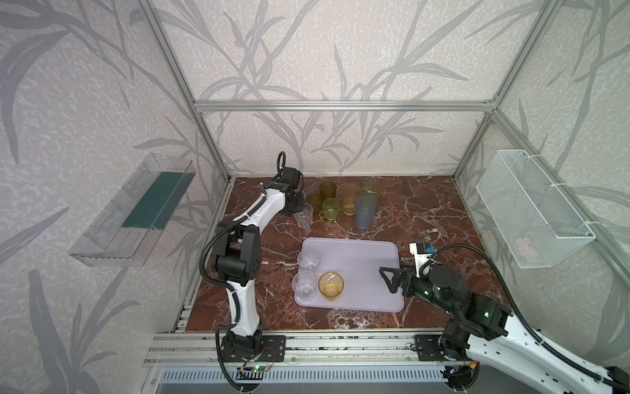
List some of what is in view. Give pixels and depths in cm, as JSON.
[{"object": "yellow short glass", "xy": [331, 284], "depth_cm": 86.9}, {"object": "lilac plastic tray", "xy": [359, 262], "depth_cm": 96.7}, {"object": "green short glass", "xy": [331, 206], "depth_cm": 107.2}, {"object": "tall yellow glass", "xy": [348, 192], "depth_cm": 104.8}, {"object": "horizontal aluminium frame bar", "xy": [474, 106], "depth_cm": 96.9}, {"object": "pink object in basket", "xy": [524, 245], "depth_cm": 76.8}]
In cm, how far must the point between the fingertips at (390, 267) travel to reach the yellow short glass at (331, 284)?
24.6
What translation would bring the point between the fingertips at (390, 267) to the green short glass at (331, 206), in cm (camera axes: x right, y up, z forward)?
-18.1, 17.4, 33.6
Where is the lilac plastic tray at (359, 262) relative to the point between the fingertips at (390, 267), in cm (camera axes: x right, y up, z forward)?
-6.8, -4.9, 23.1
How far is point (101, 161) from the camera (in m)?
0.60
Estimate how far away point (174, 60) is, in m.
0.82
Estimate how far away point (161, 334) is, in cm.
80.7
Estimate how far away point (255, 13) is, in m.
0.75
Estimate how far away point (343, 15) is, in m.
0.76
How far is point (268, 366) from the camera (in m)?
0.72
